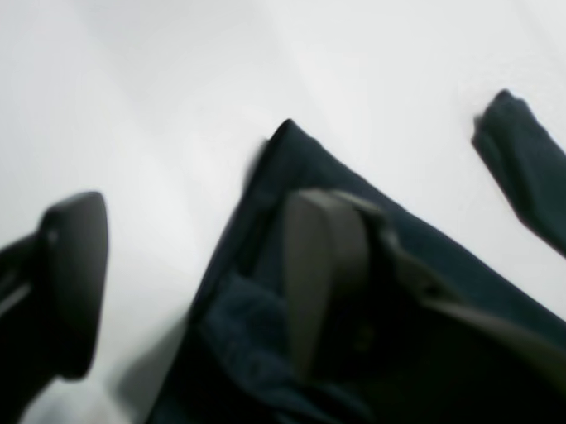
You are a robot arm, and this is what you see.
Input: Determine whether the spot at (438, 124) is positioned farther from the camera than the spot at (169, 16). Yes or no?
Output: Yes
Input: Less than 40 centimetres from the camera: is that where the spot at (81, 103) is? Yes or no?
Output: Yes
Input: From this vantage point, how far off is the spot at (321, 5)? Roughly is fine. Say it as you would aloud.
Output: Twenty-nine centimetres
Input: Depth of the spot at (440, 72) minus depth of the spot at (422, 399)? Roughly is fine. Say it as you would aloud.
Output: Twenty-four centimetres
Input: The spot at (375, 154) is less than 66 centimetres from camera, true? Yes or no?
Output: Yes
Input: Could you work out the distance between the spot at (321, 5) and the spot at (438, 124)? Roughly is fine. Say it as you would aloud.
Output: Ten centimetres
